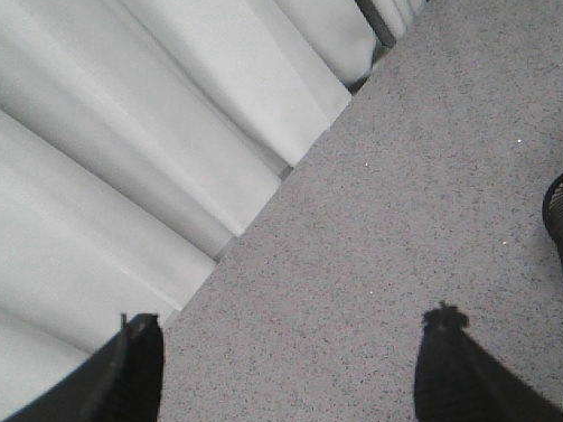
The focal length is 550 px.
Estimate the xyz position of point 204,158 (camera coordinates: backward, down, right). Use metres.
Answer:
(-0.602, -0.057, -0.084)

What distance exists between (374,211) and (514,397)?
0.53m

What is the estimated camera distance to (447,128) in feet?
2.04

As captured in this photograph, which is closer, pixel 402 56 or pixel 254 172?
pixel 254 172

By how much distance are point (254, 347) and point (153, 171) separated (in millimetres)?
213

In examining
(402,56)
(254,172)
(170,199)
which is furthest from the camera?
(402,56)

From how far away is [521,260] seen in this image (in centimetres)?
49.7

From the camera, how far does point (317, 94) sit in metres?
0.67

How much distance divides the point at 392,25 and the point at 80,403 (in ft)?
2.48

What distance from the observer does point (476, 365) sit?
3.58 inches

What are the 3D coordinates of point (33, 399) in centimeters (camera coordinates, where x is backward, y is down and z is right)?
(-56.4, 18.7, -24.7)

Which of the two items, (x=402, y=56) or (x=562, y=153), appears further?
(x=402, y=56)

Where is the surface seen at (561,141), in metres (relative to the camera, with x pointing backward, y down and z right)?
(-0.544, -0.069, 0.277)

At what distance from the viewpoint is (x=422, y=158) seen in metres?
0.61

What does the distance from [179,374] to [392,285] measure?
0.819 feet

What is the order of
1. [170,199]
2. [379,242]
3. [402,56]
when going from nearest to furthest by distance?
[379,242], [170,199], [402,56]

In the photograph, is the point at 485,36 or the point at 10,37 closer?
the point at 10,37

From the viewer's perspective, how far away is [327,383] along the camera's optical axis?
1.703ft

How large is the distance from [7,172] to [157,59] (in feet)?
0.59

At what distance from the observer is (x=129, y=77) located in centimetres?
51.6

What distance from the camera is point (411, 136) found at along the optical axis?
63.8cm

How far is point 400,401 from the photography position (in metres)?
0.48

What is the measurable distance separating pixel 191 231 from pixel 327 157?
18.9 cm
